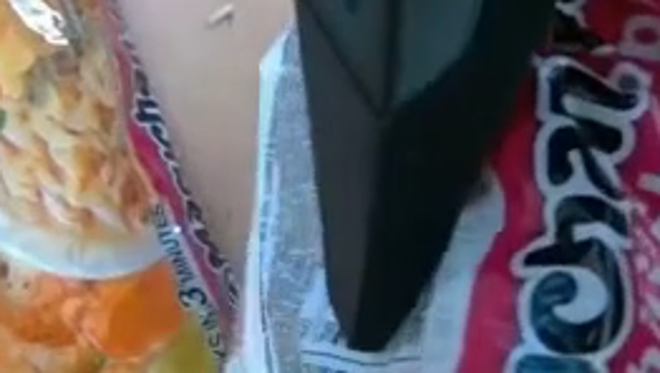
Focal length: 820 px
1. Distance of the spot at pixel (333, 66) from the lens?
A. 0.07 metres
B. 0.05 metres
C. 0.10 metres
A
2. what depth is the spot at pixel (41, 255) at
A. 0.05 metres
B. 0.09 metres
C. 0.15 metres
C
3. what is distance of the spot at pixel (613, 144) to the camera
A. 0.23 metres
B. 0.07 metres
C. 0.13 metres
B
